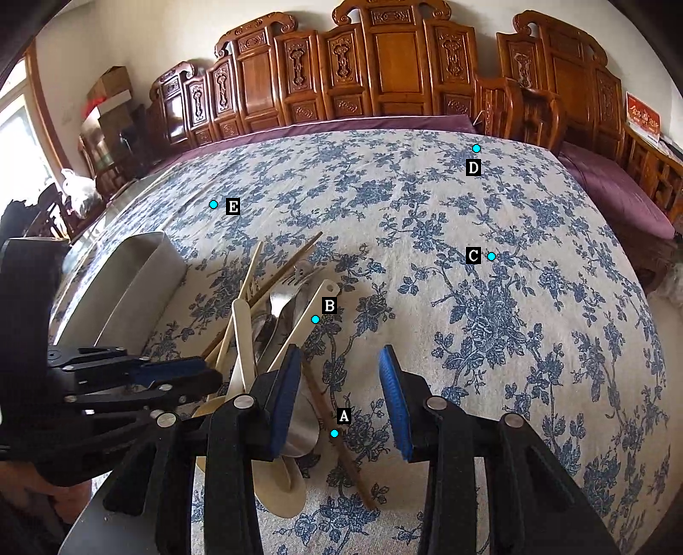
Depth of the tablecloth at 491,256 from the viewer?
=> approximately 0.216 meters
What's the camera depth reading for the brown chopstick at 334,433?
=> approximately 0.145 meters
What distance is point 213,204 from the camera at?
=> approximately 0.383 meters
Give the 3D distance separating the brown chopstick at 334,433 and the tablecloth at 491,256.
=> approximately 0.201 meters
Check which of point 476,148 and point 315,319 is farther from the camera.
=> point 476,148
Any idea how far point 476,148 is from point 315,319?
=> approximately 0.432 meters
